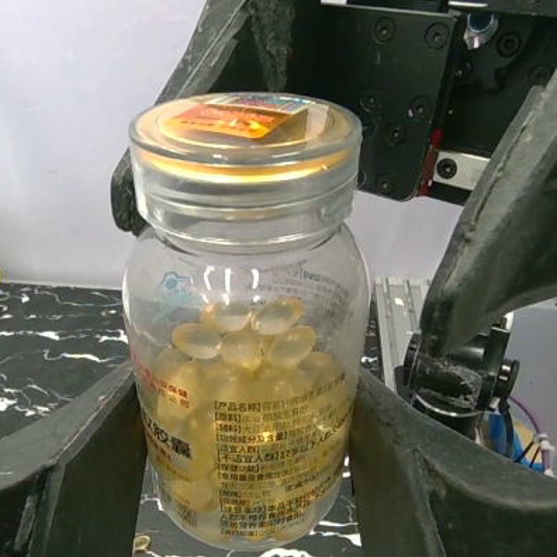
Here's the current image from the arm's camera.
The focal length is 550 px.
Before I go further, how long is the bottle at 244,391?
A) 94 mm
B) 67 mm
A

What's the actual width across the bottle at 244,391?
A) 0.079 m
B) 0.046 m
B

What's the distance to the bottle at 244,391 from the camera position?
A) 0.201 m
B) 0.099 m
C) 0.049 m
B

